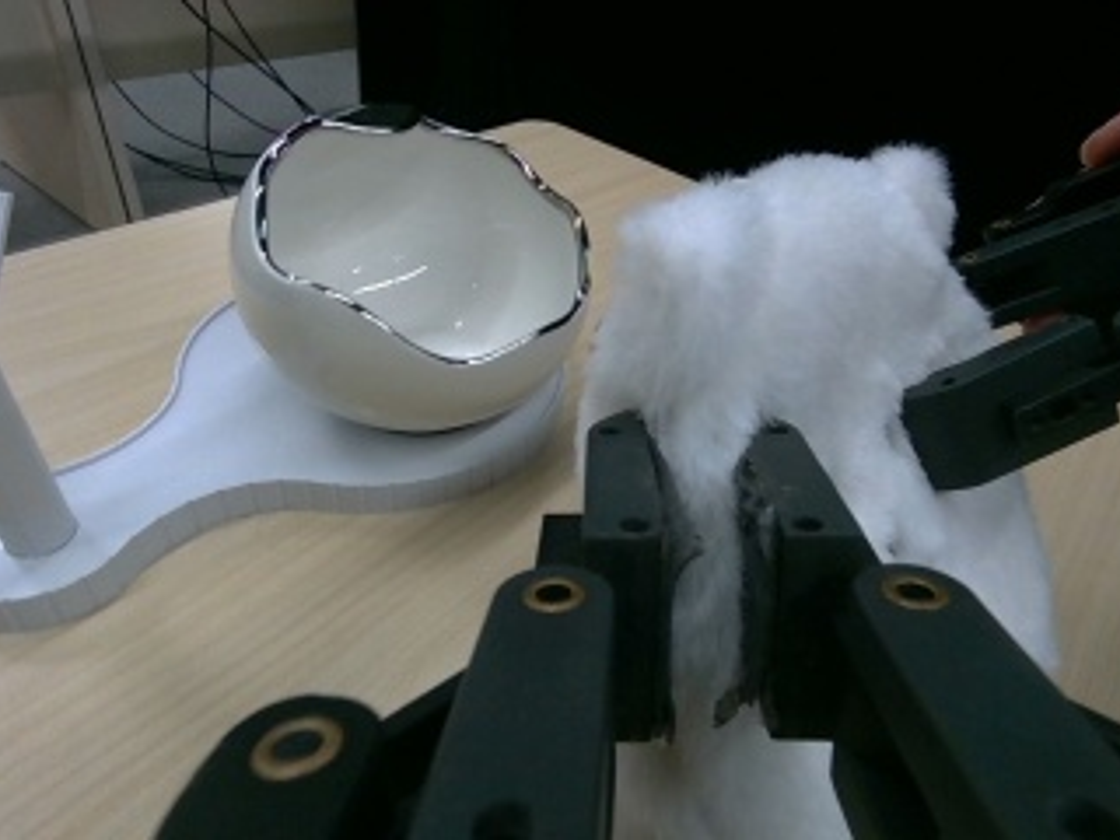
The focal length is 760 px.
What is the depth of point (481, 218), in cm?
33.3
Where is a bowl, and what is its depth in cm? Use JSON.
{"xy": [411, 267], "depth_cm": 33.2}
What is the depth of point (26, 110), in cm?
152.3
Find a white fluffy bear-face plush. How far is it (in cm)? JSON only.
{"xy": [792, 306], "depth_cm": 12.2}
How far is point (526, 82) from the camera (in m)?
1.241
